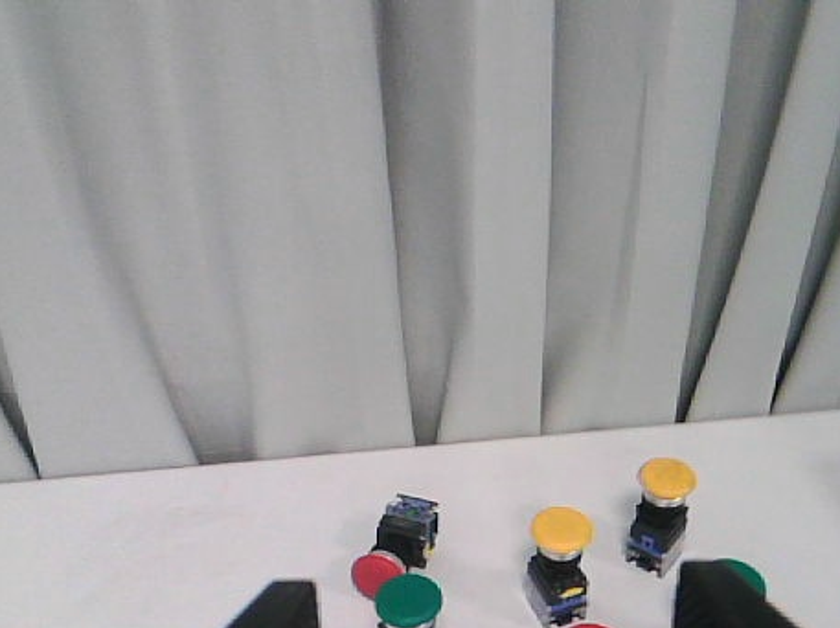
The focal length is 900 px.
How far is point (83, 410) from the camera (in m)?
0.660
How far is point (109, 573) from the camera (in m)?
0.625
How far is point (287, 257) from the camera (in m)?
0.608
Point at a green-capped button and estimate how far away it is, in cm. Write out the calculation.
Pixel: (408, 597)
Endpoints: (375, 600), (442, 600)
Apparent size = 442 − 375 = 67 px
Real size ≈ 3.7 cm
Distance = focal length × real size / apparent size = 900 × 3.7 / 67 = 49.7 cm
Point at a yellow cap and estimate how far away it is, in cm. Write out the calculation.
Pixel: (561, 531)
Endpoints: (532, 530), (592, 530)
Apparent size = 592 − 532 = 60 px
Real size ≈ 3.8 cm
Distance = focal length × real size / apparent size = 900 × 3.8 / 60 = 57.0 cm
